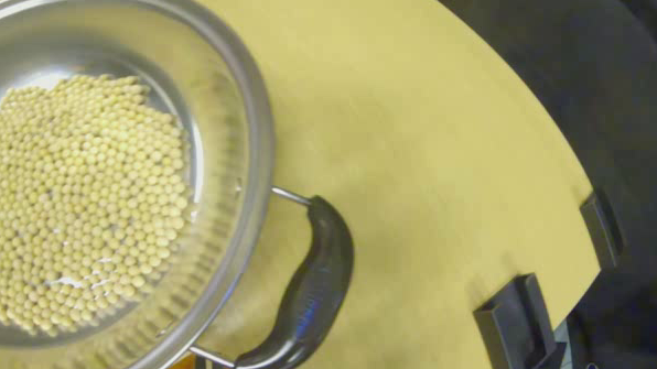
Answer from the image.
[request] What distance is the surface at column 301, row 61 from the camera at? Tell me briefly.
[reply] That's 0.266 m.
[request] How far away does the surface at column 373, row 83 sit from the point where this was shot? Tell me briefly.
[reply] It's roughly 0.278 m from the lens.
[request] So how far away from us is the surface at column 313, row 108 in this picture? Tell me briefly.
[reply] The camera is 0.248 m from the surface at column 313, row 108.
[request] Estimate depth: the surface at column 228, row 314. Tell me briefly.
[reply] About 0.174 m from the camera.
